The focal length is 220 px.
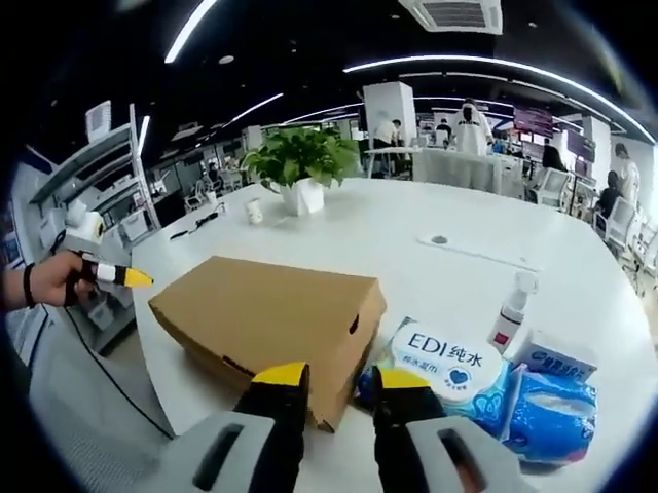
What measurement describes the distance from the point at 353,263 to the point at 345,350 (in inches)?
10.90

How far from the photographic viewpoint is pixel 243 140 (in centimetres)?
540.0

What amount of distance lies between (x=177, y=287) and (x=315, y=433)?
0.26 metres

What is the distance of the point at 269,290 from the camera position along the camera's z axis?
0.732ft

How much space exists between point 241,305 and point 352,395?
0.15 m

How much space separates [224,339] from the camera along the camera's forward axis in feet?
0.53

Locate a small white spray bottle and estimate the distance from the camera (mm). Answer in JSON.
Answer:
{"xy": [509, 308], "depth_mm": 160}

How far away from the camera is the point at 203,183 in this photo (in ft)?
15.10

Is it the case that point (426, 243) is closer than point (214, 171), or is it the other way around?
point (426, 243)

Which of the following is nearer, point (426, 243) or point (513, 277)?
point (513, 277)

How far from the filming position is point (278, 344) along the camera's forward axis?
0.508ft

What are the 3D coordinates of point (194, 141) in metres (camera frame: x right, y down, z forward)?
(-4.217, -3.624, 4.502)

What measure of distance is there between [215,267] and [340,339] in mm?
232

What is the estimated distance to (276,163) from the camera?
599 mm

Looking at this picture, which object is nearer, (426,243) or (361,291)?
(361,291)

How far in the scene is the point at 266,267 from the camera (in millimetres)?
267

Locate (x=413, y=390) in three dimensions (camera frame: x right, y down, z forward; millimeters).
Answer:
(32, 54, 79)

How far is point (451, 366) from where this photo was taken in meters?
0.15
